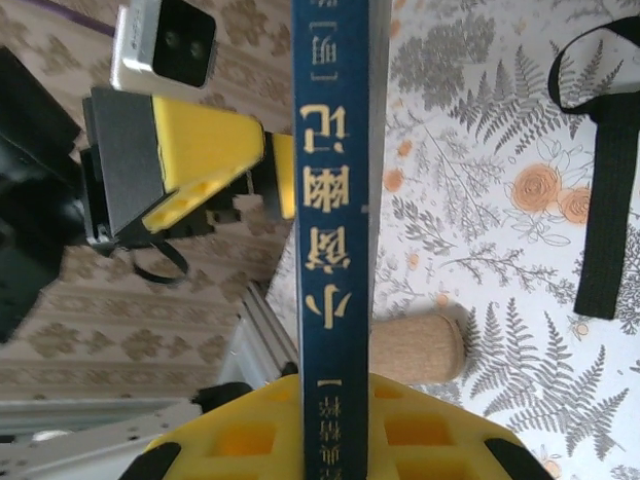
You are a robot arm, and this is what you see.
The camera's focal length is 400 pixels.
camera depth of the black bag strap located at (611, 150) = 11.0 inches
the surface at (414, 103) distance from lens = 18.6 inches
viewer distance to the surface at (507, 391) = 12.3 inches
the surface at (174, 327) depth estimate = 29.0 inches
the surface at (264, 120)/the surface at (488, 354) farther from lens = The surface at (264, 120)
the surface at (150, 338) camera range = 28.5 inches
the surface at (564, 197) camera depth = 12.0 inches
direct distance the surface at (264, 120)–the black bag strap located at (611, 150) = 19.4 inches
